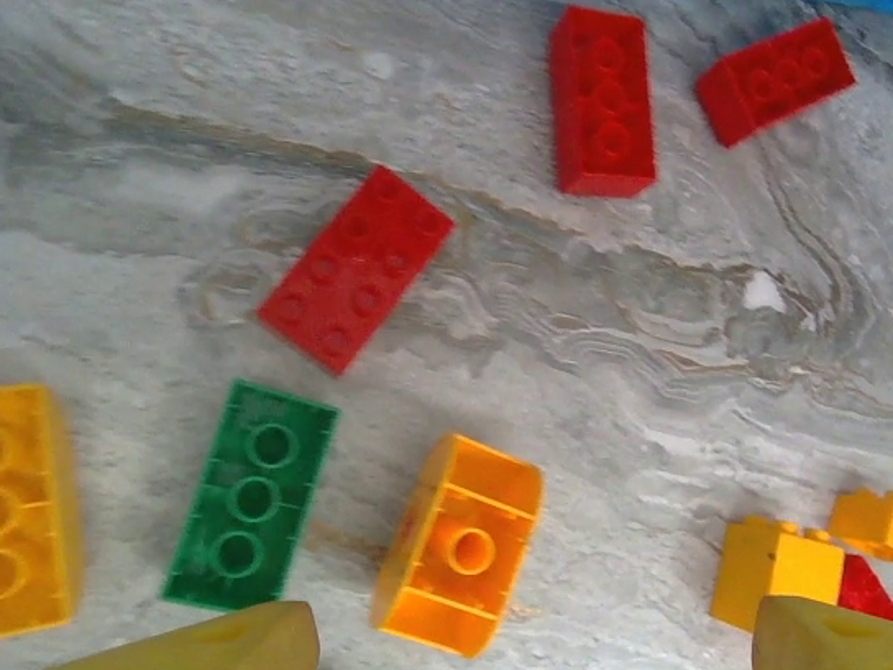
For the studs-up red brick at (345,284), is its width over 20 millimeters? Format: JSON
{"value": true}

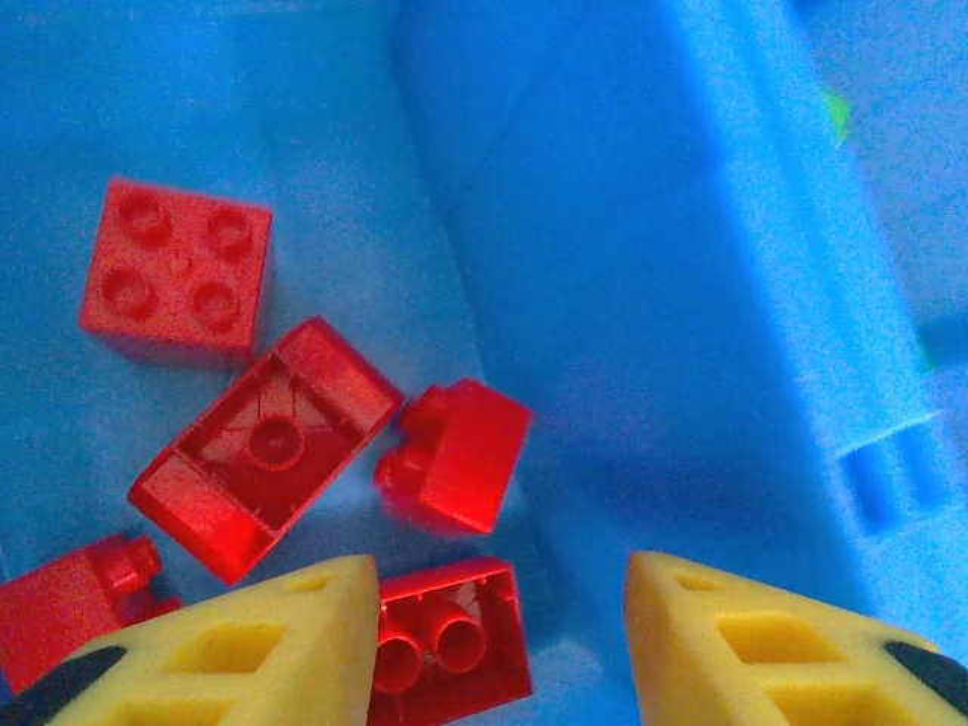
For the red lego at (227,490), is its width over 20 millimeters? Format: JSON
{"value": true}

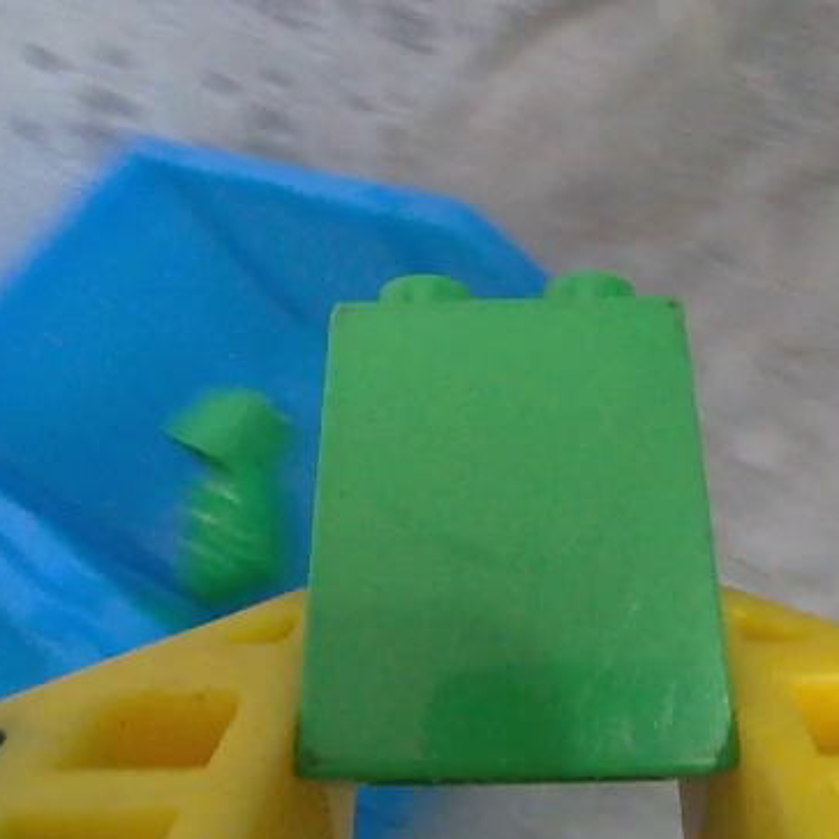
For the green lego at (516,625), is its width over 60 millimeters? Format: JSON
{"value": false}

